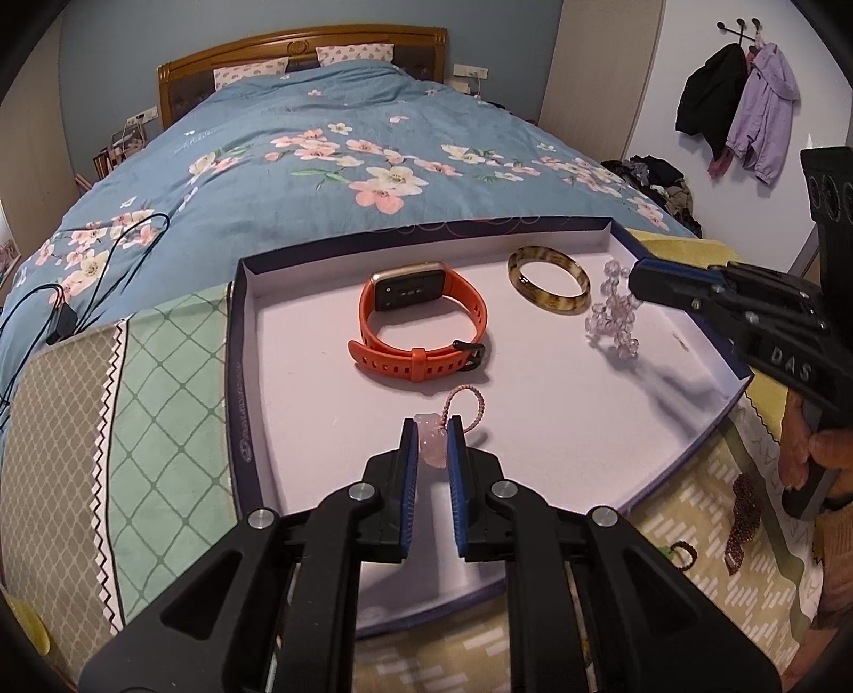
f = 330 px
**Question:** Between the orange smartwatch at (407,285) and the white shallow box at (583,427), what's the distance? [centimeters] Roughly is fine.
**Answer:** 12

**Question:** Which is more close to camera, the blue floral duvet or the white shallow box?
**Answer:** white shallow box

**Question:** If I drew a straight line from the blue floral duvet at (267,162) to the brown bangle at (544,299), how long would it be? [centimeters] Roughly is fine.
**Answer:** 47

